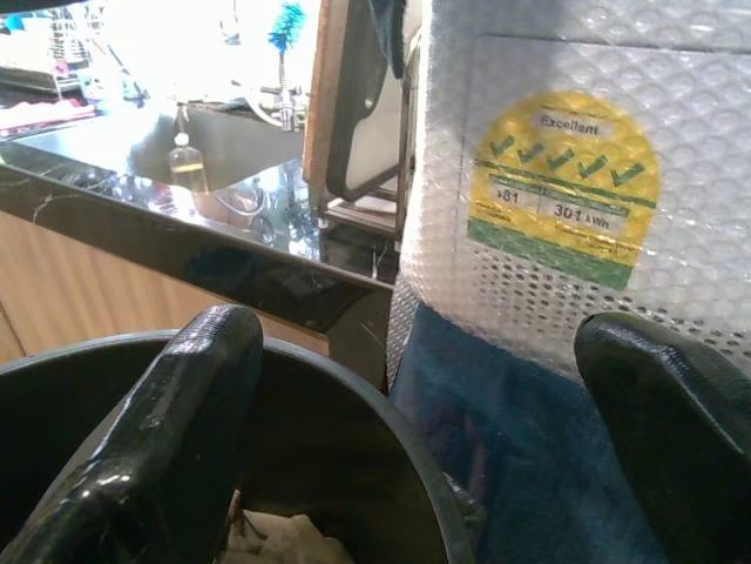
> Suppose a half-photo thumbnail must exclude the dark garment at (x=514, y=429). Which half, right or left, should it show?
Left
> Mirror this picture across its vertical midline: is the dark garment at (x=514, y=429) now right or left of centre?
Left
